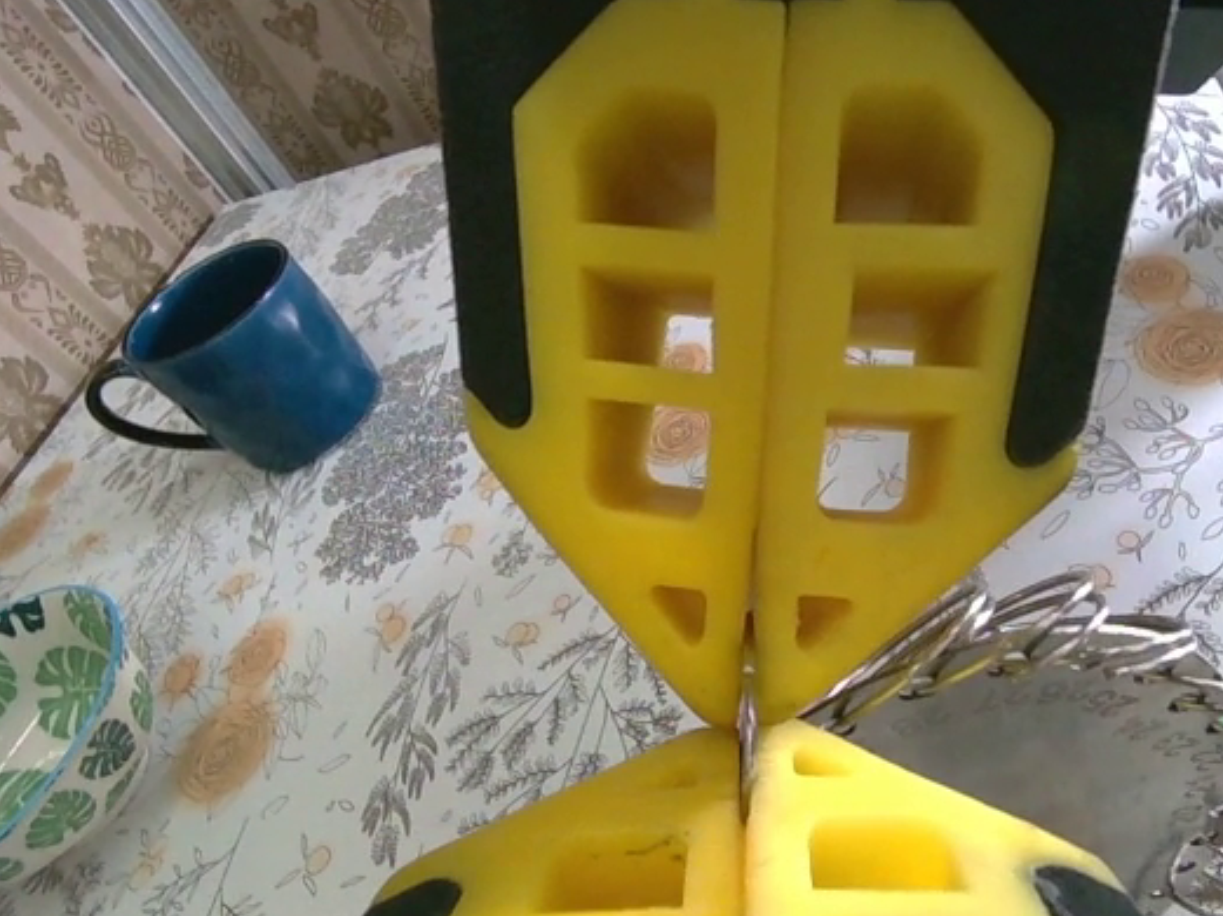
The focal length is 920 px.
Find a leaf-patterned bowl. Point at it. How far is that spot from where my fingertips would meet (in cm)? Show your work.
Where the fingertips would meet: pixel (746, 770), depth ≈ 9.4 cm
Leaf-patterned bowl: pixel (59, 691), depth ≈ 38.0 cm
Forward = object depth − fingertip depth = 38.0 − 9.4 = 28.6 cm
Right of the fingertips ≈ -28.3 cm
Down from the fingertips ≈ 7.3 cm
Straight-line distance = √(forward² + right² + down²) = √(28.6² + (-28.3)² + 7.3²) = 40.9 cm
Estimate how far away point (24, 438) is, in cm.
58.3
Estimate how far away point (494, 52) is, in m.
0.068
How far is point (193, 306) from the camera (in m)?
0.458
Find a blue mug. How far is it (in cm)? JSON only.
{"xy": [242, 341], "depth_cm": 40.9}
